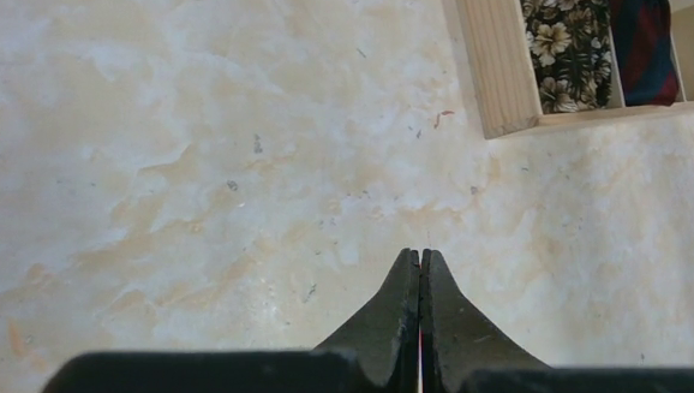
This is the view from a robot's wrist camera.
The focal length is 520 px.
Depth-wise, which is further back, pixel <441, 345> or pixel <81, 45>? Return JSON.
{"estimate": "pixel <81, 45>"}
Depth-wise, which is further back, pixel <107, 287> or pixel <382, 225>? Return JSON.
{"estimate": "pixel <382, 225>"}
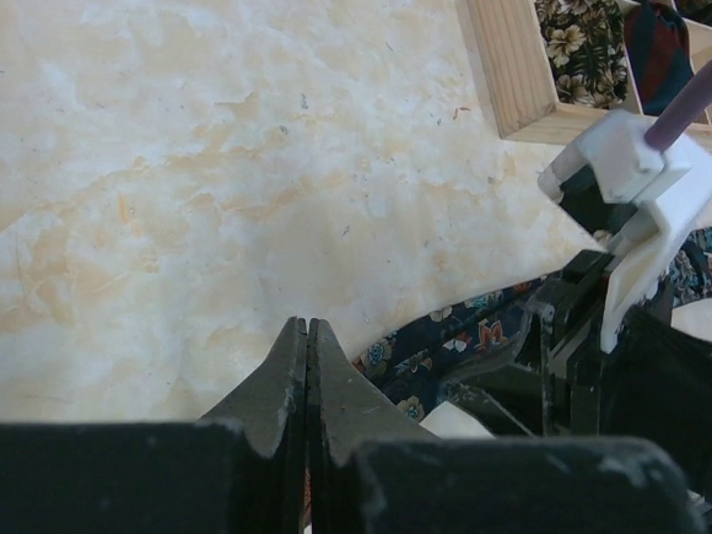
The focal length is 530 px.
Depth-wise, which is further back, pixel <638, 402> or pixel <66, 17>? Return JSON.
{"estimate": "pixel <66, 17>"}
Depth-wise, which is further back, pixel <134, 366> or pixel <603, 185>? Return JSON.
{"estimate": "pixel <134, 366>"}
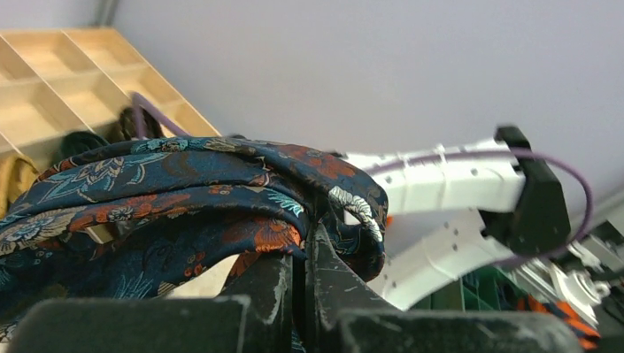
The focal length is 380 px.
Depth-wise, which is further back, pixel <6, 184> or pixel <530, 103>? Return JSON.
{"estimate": "pixel <530, 103>"}
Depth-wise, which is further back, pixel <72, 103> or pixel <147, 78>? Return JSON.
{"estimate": "pixel <147, 78>"}
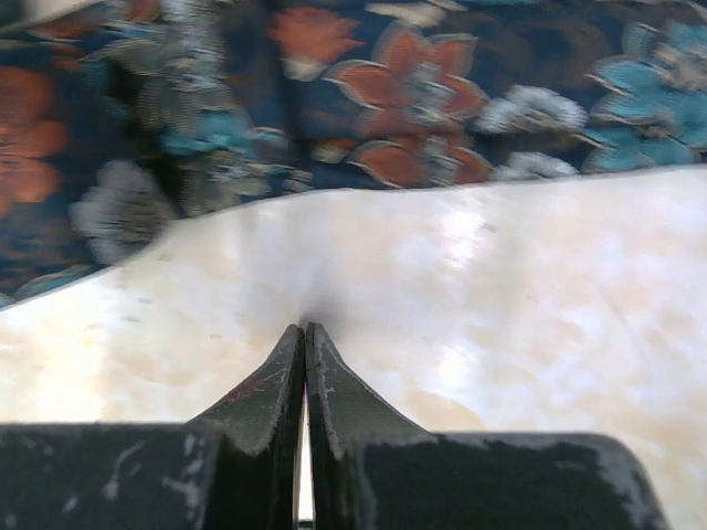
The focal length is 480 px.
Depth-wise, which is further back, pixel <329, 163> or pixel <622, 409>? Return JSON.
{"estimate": "pixel <622, 409>"}
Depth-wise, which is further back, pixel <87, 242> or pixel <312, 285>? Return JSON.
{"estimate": "pixel <312, 285>"}
